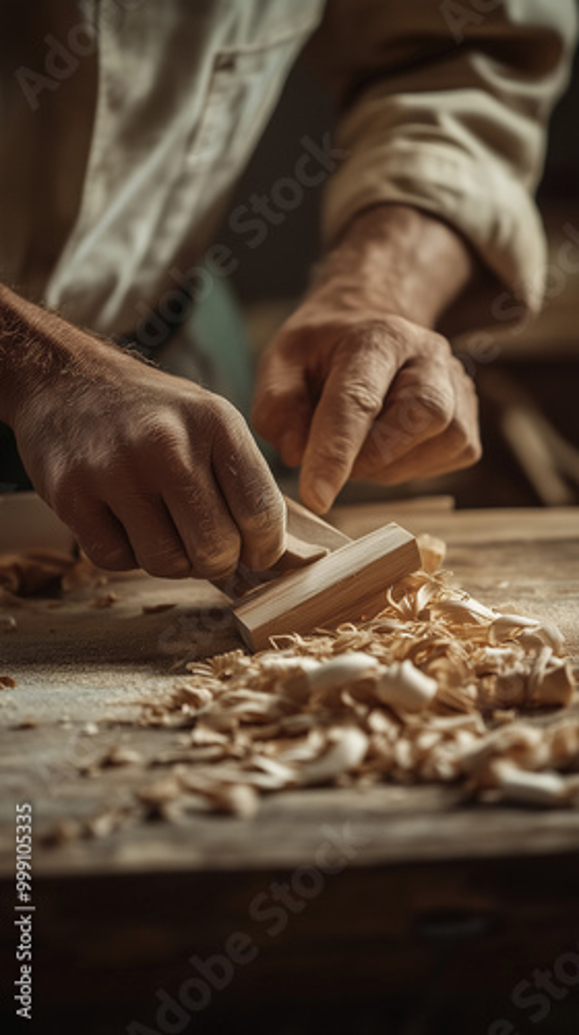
### What's the camera's distance to the wooden hand tool? Answer in cm. Write numbers in words.
Seventy-one centimetres

